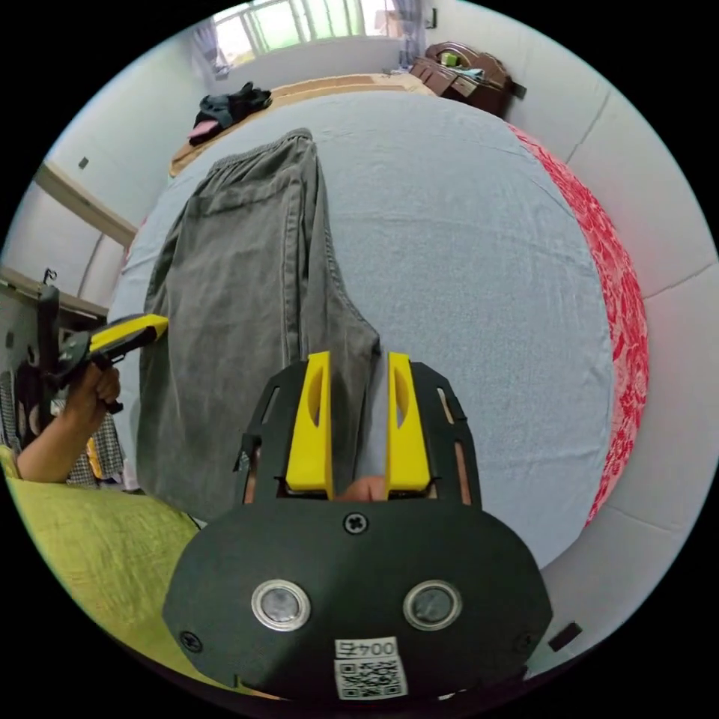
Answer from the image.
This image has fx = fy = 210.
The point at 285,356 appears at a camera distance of 16.9 centimeters.
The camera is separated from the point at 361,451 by 18.1 centimeters.
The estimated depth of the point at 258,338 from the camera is 18.8 centimeters.
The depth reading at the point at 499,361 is 18.2 centimeters.
